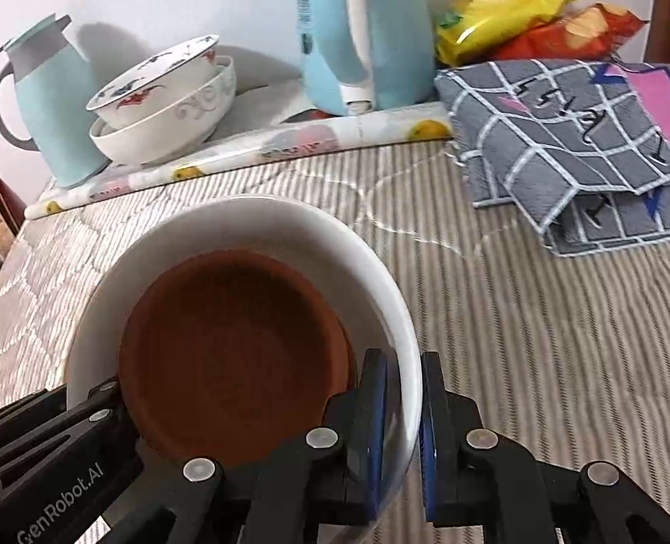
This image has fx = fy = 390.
The estimated depth of the white bowl at <266, 222> from the camera is 13 cm.
Between the brown bowl at <234, 337> and the checked cloth at <599, 146>, the object deeper in the scene is the checked cloth.
The photo places the spot at <468, 264> at a depth of 26 cm.
